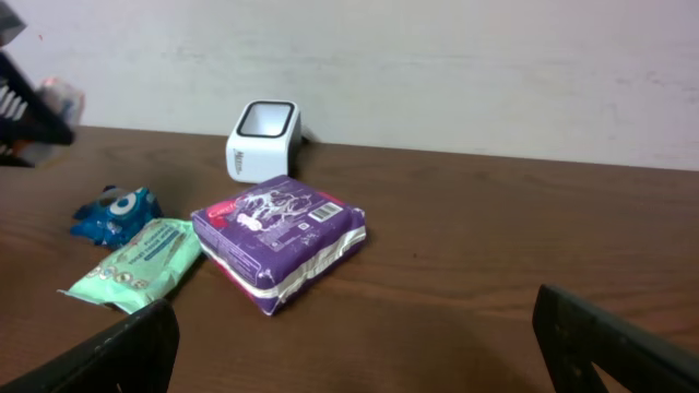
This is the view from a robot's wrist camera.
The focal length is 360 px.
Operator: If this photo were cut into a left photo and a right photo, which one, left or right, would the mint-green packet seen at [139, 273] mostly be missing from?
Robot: Right.
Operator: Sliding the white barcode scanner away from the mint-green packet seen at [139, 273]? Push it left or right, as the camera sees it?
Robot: Right.
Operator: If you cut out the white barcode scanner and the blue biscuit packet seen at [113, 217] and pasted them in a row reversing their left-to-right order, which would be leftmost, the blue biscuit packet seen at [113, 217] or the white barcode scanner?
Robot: The white barcode scanner.
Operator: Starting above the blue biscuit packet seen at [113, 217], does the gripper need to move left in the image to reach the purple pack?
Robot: No.
